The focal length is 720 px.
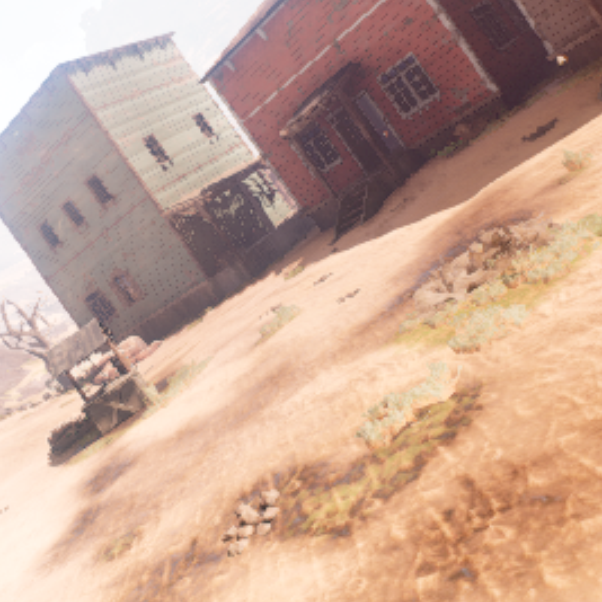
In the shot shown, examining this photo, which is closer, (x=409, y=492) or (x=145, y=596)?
(x=409, y=492)

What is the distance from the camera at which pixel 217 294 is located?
93.0ft

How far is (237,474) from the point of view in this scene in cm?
849

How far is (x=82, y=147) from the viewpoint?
2784cm

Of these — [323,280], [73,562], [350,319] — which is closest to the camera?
[73,562]

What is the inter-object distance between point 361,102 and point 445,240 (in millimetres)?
20109

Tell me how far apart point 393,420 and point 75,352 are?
36.3 feet

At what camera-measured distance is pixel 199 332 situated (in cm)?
2294

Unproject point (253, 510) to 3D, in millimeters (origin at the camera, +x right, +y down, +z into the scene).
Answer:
(-508, 2013, 7056)

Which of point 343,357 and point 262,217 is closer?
point 343,357

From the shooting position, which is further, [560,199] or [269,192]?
[269,192]

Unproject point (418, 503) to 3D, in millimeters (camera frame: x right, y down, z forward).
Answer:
(782, 1467, 5596)

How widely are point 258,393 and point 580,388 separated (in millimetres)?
6117

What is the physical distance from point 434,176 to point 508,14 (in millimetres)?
7110

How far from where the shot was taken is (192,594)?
6.31 m

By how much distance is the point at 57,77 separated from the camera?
26850mm

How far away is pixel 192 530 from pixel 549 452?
12.8 feet

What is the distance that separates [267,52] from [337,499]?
816 inches

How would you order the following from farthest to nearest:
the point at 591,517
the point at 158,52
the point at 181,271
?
1. the point at 158,52
2. the point at 181,271
3. the point at 591,517

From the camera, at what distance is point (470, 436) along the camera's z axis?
614 centimetres

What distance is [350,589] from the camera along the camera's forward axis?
16.6ft

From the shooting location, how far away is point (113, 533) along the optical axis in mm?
9204

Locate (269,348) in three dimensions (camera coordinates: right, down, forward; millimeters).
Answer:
(-681, 860, 13498)
